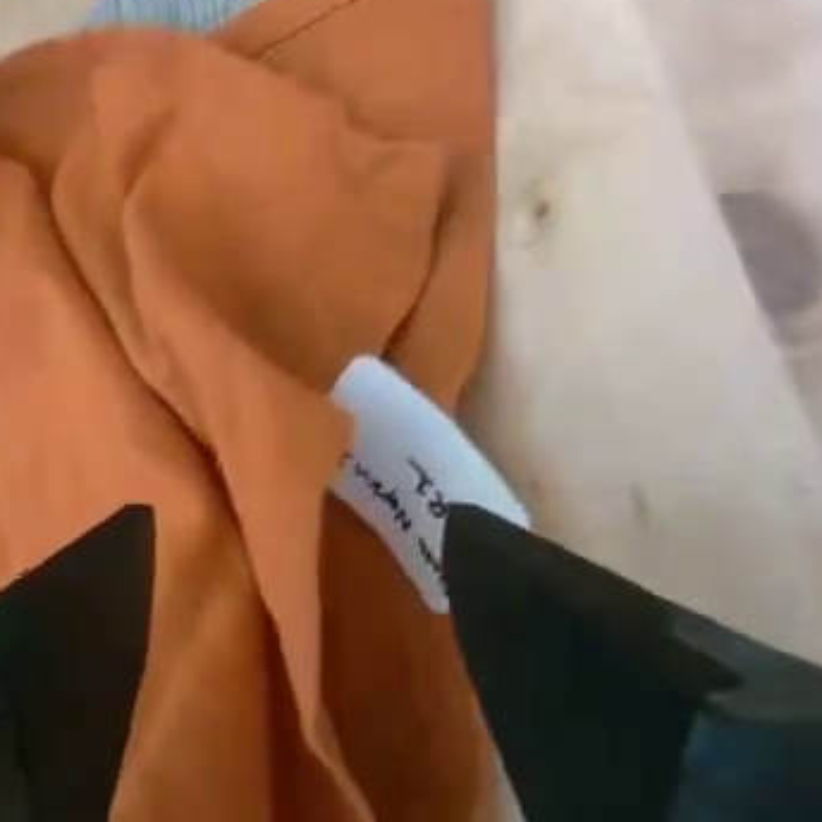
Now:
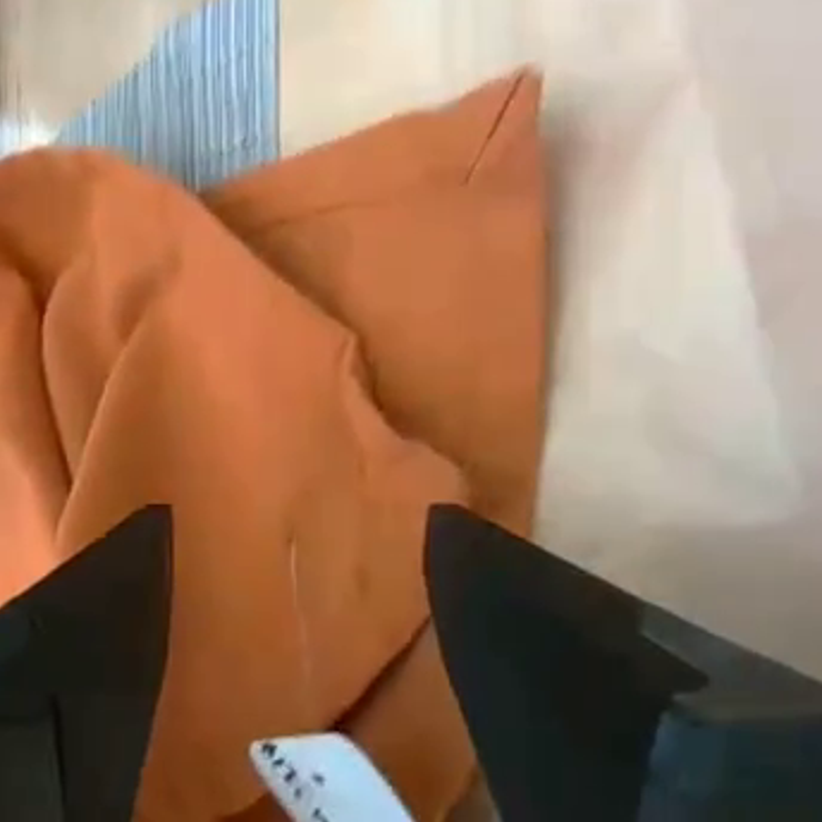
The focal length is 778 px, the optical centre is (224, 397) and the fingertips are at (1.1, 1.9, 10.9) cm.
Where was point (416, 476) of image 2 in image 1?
[403, 176]
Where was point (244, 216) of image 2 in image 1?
[240, 46]
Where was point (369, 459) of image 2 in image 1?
[365, 179]
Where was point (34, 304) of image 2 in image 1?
[39, 187]
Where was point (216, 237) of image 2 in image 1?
[220, 61]
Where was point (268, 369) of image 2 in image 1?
[274, 146]
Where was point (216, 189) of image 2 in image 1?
[211, 35]
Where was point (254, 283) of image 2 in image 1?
[258, 85]
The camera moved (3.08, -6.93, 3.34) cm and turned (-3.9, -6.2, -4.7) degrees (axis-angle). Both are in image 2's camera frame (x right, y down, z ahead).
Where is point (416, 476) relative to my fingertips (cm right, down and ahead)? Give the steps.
Same point in image 1: (403, 176)
Lens distortion: small
Corrected for the turn = (403, 176) rotated by (3.9, 6.2, 4.7) degrees = (520, 129)
Disparity in y = 129 - 476 = -347 px
Pixels from centre = 129 - 397 = -268 px
Depth = (focal length × move down - pixels from centre × move ahead) / disparity = (778 × (-6.93) - (-268) × 3.34) / (-347) = (-5391.54 - (-895.12)) / (-347) = -4496.42 / (-347) = 13.0 cm
Right of the camera = (x - centre x) × depth / focal length = (416 - 224) × 13.0 / 778 = 3.2 cm
Down from the camera = (y - centre y) × depth / focal length = (476 - 397) × 13.0 / 778 = 1.3 cm
From the fingertips = (right, down, depth) - fingertips = (3.2, 1.3, 13.0) - (1.1, 1.9, 10.9) = (2.1, -0.6, 2.1) cm
Would closing now pinch that exact spot? no
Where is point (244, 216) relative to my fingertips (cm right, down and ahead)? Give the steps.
Same point in image 1: (240, 46)
Lens distortion: small
Corrected for the turn = (240, 46) rotated by (3.9, 6.2, 4.7) degrees = (359, -18)
Disparity in y = -18 - 216 = -234 px
Pixels from centre = -18 - 397 = -415 px
Depth = (focal length × move down - pixels from centre × move ahead) / disparity = (778 × (-6.93) - (-415) × 3.34) / (-234) = (-5391.54 - (-1386.1)) / (-234) = -4005.44 / (-234) = 17.1 cm
Right of the camera = (x - centre x) × depth / focal length = (244 - 224) × 17.1 / 778 = 0.4 cm
Down from the camera = (y - centre y) × depth / focal length = (216 - 397) × 17.1 / 778 = -4.0 cm
From the fingertips = (right, down, depth) - fingertips = (0.4, -4.0, 17.1) - (1.1, 1.9, 10.9) = (-0.7, -5.9, 6.2) cm
Would closing now pinch that exact spot? no
